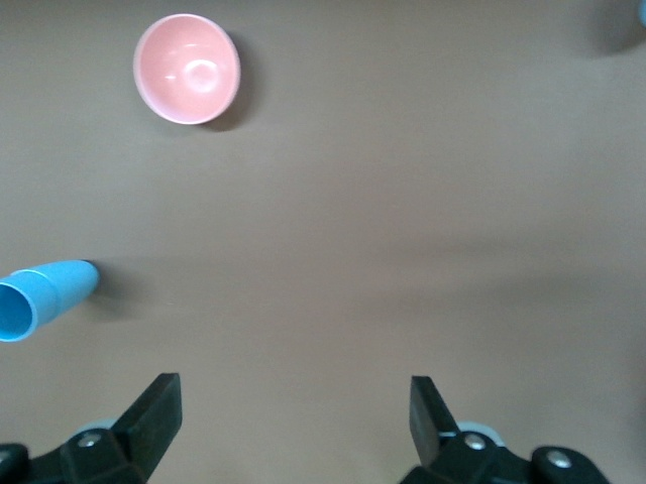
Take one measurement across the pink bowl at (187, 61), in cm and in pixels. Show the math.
True size ≈ 14.0 cm
Opposite edges: (133, 69), (239, 69)
Size in pixels = 239 - 133 = 106 px
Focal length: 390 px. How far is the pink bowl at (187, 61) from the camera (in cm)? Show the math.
Depth = focal length * true size / size in pixels = 390 * 14.0 / 106 = 51.5 cm
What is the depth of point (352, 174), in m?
0.57
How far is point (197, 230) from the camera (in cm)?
60.1
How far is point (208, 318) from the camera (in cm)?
62.9
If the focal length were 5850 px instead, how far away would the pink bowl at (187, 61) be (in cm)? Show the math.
Depth = focal length * true size / size in pixels = 5850 * 14.0 / 106 = 772.6 cm
